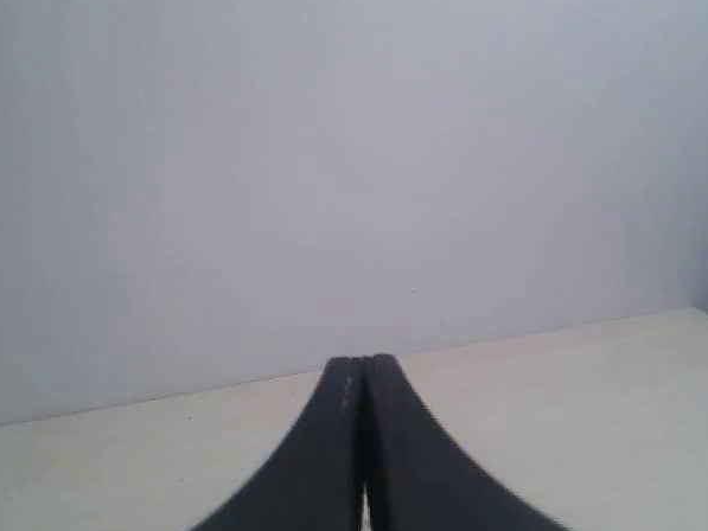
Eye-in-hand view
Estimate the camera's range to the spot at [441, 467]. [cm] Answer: 8 cm.
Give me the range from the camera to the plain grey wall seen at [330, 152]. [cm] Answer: Estimated at 62 cm.
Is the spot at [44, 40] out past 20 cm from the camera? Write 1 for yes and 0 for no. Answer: 1
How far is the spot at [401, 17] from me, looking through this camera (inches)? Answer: 23 in or so.
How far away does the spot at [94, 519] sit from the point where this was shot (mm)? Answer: It's 486 mm away.
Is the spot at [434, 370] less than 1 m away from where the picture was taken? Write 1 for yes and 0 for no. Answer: 1
